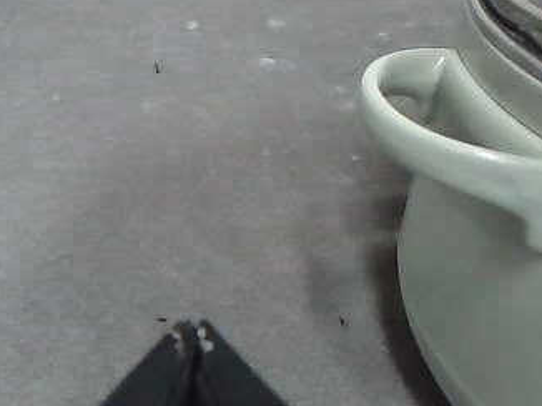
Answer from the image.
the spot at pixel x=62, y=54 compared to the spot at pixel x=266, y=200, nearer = the spot at pixel x=266, y=200
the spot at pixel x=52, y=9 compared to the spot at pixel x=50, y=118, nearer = the spot at pixel x=50, y=118
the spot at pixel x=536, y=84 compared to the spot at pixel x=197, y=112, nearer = the spot at pixel x=536, y=84
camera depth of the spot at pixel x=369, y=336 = 12.2 inches
